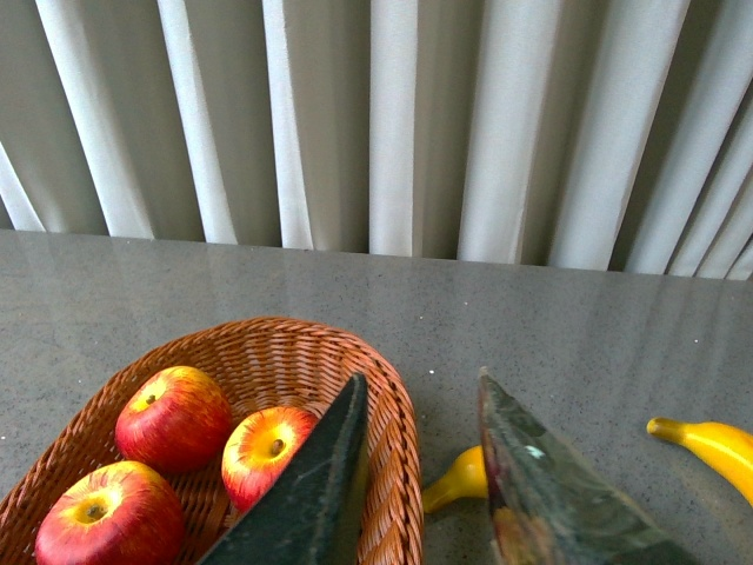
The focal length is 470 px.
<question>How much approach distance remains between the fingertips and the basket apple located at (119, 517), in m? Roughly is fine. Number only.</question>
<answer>0.08</answer>
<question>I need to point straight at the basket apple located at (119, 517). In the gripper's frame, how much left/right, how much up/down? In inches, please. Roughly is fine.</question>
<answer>6 to the left; 6 down</answer>
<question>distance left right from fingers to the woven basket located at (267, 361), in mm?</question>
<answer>104 to the left</answer>
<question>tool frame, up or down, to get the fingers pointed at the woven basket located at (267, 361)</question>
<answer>down</answer>
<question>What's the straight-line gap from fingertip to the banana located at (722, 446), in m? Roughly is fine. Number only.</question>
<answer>0.38</answer>
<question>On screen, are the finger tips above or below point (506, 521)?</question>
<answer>above</answer>
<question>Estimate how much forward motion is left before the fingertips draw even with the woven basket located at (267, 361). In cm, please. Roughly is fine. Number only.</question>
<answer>25</answer>
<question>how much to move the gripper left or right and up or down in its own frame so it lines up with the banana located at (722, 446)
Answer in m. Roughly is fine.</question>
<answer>0.26 to the right; 0.22 down</answer>
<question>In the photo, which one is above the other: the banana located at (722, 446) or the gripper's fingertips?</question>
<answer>the gripper's fingertips</answer>
